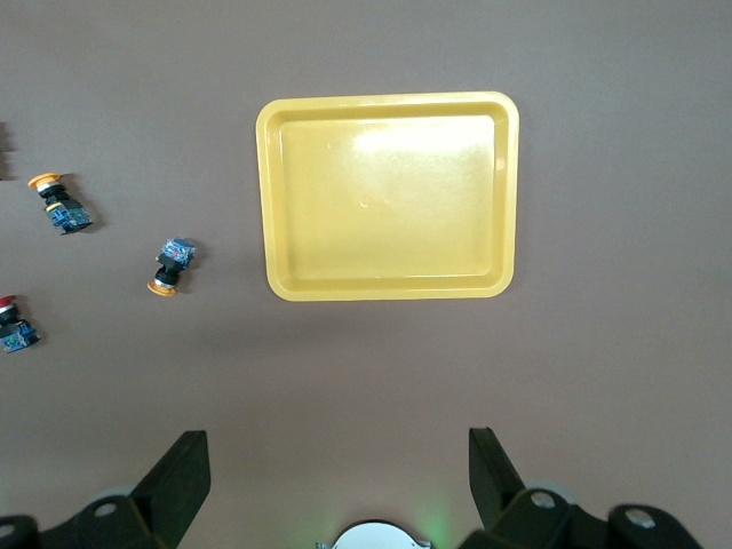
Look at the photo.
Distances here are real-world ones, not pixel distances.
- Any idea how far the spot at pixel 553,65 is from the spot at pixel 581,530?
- I'd say 588mm.
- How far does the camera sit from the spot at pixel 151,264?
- I'd say 638mm.
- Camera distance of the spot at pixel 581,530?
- 99mm, roughly.
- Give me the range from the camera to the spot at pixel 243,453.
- It's 697mm away.
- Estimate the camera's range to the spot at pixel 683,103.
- Roughly 557mm.
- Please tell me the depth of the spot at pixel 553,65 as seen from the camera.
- Its depth is about 555mm.
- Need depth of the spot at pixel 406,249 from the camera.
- Roughly 616mm from the viewpoint.
